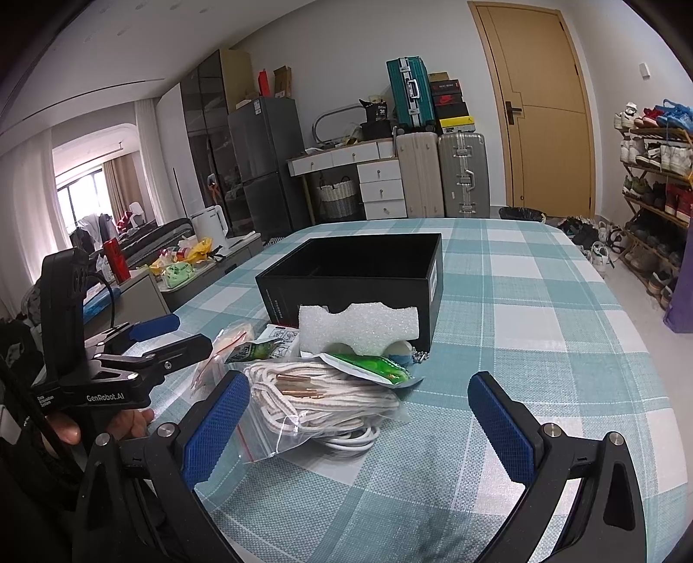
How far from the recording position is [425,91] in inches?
56.33

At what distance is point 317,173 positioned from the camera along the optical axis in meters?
2.313

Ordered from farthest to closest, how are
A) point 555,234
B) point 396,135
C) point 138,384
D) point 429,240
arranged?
point 396,135 > point 555,234 > point 429,240 > point 138,384

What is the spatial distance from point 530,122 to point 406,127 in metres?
1.118

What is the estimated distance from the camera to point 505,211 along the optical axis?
1.124 m

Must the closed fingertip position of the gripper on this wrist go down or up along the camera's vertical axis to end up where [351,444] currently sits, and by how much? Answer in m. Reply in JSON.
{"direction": "down", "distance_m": 0.051}

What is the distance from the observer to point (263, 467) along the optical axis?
15.1 centimetres

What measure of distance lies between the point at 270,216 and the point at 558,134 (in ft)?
9.126

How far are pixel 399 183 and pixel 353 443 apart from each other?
198.3cm

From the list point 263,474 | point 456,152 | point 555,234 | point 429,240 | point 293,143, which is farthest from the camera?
point 293,143

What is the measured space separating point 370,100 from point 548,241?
6.441ft

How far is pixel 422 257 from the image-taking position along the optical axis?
0.302 m

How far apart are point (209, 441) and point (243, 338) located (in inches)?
5.46

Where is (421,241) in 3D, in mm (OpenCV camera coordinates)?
(71, -67, 294)

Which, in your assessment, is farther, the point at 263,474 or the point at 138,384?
the point at 263,474

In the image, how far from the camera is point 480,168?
153.7 cm

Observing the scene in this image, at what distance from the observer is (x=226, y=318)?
1.148 ft

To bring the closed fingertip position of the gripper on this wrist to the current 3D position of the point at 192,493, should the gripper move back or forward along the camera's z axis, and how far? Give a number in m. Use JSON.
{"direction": "back", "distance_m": 0.087}

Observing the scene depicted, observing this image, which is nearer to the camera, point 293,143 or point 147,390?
point 147,390

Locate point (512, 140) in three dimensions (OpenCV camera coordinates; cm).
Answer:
(128.7, -135.0, 167.1)

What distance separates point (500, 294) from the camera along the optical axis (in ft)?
0.943

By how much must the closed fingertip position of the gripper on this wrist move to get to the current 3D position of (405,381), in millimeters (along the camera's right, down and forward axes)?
(29, 17, 38)

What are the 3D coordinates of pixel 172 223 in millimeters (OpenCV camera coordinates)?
(-1451, -591, 1622)

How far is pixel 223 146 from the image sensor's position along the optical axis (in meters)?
2.171

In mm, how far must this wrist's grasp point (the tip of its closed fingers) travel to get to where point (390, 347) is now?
69

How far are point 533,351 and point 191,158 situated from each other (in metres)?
3.439

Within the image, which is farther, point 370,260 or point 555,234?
point 555,234
